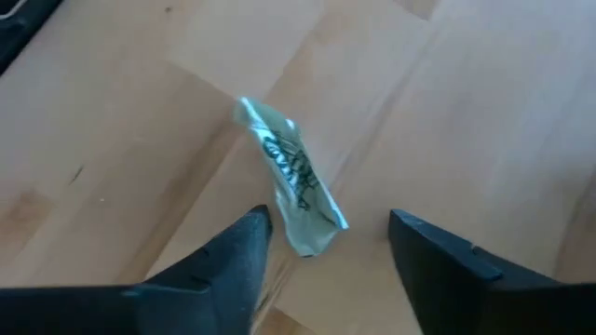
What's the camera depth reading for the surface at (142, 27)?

10.7 cm

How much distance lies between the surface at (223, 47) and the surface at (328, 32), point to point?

3.8 cm

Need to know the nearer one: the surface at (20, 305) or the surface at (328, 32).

The surface at (20, 305)

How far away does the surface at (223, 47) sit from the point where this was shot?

10.7 cm

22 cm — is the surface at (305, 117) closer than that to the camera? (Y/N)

Y

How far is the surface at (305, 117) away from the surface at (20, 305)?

8.4 cm

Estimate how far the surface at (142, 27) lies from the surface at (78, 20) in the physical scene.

2.3 cm

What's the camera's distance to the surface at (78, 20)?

10.7 cm

